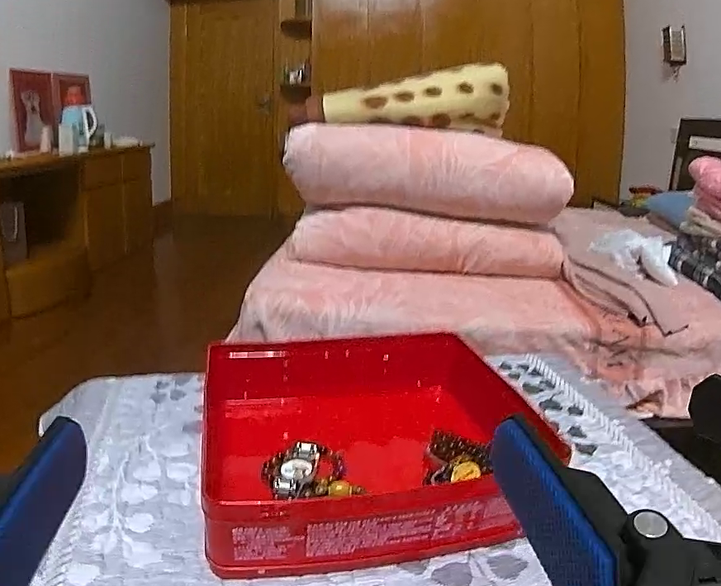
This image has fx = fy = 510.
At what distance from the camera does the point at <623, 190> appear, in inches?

~130.0 in

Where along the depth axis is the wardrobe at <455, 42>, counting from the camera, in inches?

~123.4 in

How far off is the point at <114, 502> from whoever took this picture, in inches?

~12.7 in

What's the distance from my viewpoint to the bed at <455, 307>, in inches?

~38.4 in

